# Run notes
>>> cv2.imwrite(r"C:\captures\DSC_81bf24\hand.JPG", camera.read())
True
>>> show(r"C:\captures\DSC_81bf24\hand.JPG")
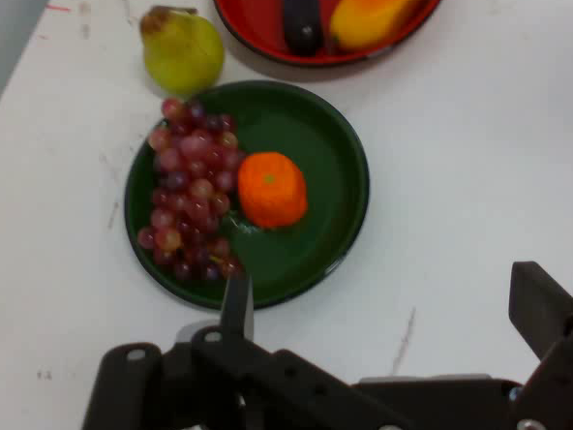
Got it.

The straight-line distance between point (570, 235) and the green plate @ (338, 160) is 8.2 inches.
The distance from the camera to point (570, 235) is 19.7 inches.
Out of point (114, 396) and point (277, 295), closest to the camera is point (114, 396).
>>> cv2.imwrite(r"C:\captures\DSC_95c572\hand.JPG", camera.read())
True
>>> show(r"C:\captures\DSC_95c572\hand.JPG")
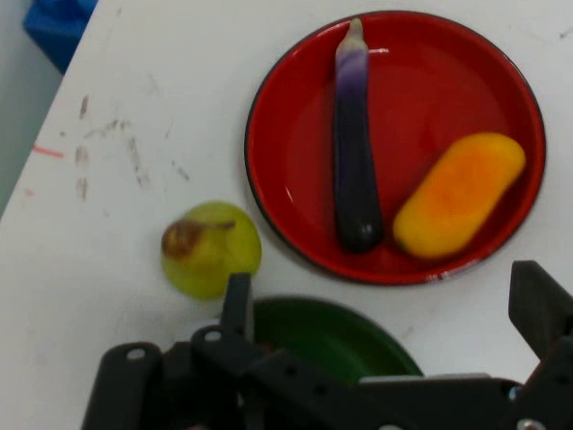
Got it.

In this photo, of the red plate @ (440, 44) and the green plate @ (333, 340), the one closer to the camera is the green plate.
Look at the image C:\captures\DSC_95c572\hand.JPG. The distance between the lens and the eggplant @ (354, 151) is 18.4 inches.
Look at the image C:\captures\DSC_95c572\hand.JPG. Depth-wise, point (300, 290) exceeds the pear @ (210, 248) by 2.6 inches.
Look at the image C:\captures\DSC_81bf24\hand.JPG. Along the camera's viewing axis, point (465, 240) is 20.2 inches out.
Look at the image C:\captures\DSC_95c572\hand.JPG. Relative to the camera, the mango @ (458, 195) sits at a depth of 17.2 inches.
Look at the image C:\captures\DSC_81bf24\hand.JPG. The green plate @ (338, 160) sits 21.4 inches from the camera.
